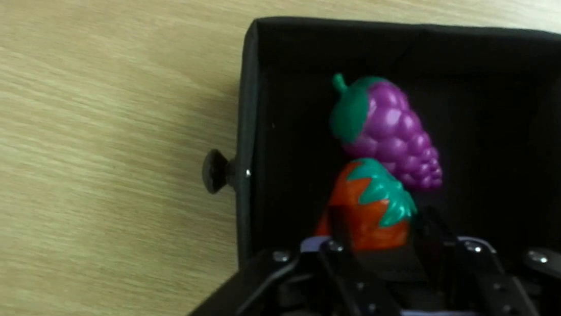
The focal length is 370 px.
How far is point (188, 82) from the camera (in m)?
0.230
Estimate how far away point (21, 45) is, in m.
0.223
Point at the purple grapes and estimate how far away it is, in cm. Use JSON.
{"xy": [393, 127], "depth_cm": 18.4}
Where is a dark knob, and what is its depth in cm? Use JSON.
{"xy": [215, 171], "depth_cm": 19.7}
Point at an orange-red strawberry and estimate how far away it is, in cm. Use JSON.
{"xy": [371, 209], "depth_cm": 16.4}
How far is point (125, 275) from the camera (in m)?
0.227
